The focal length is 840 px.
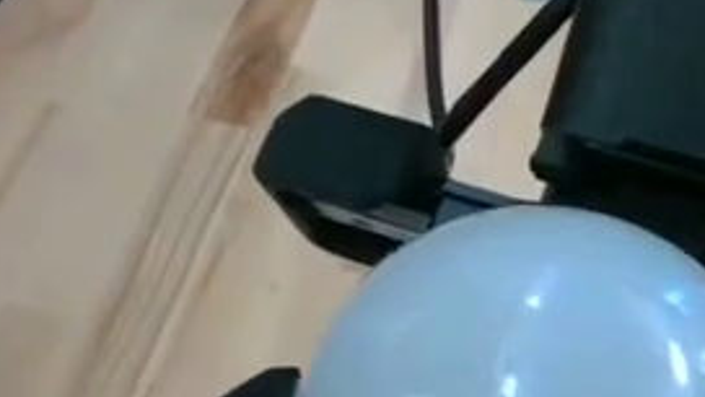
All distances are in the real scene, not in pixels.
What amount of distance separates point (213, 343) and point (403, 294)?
14.41 inches

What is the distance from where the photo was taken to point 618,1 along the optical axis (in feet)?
0.500

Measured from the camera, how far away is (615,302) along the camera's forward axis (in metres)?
0.087

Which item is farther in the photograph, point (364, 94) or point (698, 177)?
point (364, 94)

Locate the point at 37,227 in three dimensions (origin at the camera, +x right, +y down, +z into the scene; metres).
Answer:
(-0.171, 0.017, 0.497)

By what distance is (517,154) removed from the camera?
503 mm

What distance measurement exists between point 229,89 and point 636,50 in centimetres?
41.9

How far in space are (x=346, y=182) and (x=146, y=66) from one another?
1.271 ft

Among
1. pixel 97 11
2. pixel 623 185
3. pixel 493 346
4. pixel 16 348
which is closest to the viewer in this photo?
pixel 493 346

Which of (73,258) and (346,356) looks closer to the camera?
(346,356)

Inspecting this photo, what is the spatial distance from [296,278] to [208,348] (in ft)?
0.192

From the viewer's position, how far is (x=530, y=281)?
0.296 feet

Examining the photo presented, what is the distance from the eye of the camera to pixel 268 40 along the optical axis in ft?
1.871

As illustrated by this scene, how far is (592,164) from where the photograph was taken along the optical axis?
0.542 ft

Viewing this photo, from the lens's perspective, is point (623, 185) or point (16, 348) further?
point (16, 348)

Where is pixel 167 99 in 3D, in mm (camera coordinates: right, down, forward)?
(-110, -59, 546)

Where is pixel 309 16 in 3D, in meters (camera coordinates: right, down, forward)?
(-0.026, -0.119, 0.581)

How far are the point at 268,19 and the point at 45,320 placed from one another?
240 mm

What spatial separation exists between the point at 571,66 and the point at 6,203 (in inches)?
16.60

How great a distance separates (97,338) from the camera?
17.91 inches

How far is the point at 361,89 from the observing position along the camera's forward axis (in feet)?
1.777

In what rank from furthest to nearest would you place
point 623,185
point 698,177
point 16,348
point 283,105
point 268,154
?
point 283,105 > point 16,348 > point 268,154 > point 623,185 > point 698,177

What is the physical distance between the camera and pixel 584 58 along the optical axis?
0.155m
